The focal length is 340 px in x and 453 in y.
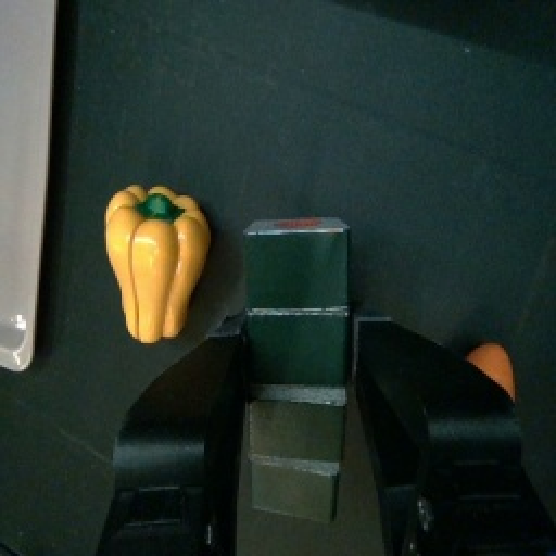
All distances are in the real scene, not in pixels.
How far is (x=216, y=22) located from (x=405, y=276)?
0.135 metres

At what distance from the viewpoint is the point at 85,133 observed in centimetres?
20.5

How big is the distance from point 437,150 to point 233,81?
0.337 ft

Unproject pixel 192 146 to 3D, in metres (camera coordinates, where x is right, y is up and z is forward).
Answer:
(-0.047, 0.054, 0.186)

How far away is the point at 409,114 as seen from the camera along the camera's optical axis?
15.5cm

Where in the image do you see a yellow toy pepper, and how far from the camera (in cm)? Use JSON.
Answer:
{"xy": [155, 259], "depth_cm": 16.2}

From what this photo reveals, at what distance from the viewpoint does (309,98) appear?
0.547 feet

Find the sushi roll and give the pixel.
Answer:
(296, 305)

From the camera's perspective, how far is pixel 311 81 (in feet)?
0.542

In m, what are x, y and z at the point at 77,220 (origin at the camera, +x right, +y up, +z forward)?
(-0.129, 0.028, 0.219)

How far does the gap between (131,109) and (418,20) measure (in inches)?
6.01

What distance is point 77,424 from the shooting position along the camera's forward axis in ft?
0.805

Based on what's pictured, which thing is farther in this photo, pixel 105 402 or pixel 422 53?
pixel 105 402

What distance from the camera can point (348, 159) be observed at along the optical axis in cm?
16.6

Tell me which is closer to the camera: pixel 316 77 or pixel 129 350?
pixel 316 77

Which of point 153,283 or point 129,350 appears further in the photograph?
point 129,350

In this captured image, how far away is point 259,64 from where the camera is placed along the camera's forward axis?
0.559ft

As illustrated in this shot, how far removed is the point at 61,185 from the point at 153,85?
0.085m

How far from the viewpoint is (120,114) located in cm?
19.5

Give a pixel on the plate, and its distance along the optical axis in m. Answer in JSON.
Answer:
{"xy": [24, 174], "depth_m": 0.217}
